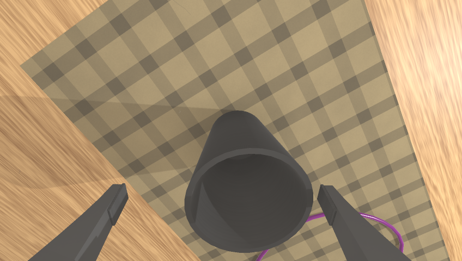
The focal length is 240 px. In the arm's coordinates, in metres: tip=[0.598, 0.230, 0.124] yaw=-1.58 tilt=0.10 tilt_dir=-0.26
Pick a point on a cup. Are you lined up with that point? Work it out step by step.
Cup: at (246, 188)
Where the gripper would land: (222, 132)
Gap right in the picture ≈ 0.017 m
Gap up in the picture ≈ -0.029 m
Picture right, in the arm's axes = (cos(yaw), sin(yaw)) = (cos(-1.58), sin(-1.58)) = (-0.009, -1.000)
Picture up, in the arm's axes = (-sin(yaw), cos(yaw)) = (1.000, -0.009)
Move = gap right · picture right + gap up · picture up = 0.017 · (-0.009, -1.000) + (-0.029) · (1.000, -0.009) = (-0.029, -0.017) m
New position = tip + move = (0.598, 0.230) + (-0.029, -0.017) = (0.569, 0.213) m
Length of the move = √((-0.029)² + (-0.017)²) = 0.034 m
Lined up (within 0.02 m)? 0.034 ≥ 0.02, so no
